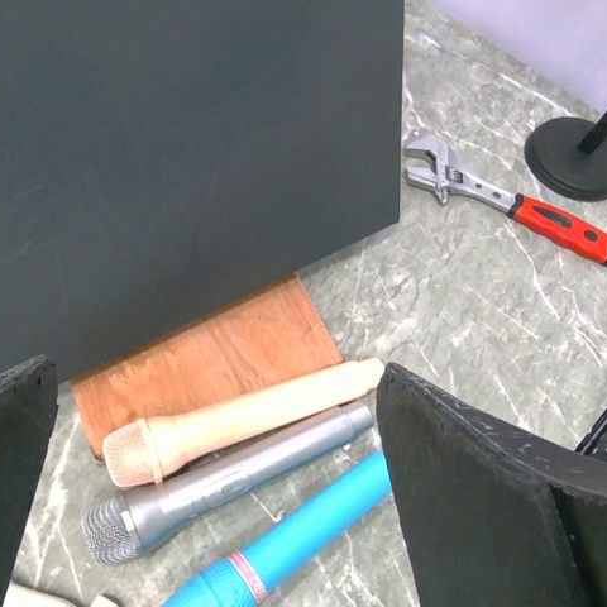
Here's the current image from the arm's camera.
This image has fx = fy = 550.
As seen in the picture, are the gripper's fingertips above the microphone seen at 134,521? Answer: Yes.
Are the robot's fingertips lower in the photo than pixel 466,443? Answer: No.
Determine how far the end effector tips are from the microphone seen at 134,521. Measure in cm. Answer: Around 27 cm to the microphone seen at 134,521.
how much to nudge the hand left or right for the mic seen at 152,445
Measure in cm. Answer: About 6 cm left.
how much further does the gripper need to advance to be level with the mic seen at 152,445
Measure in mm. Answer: Looks like 87 mm.
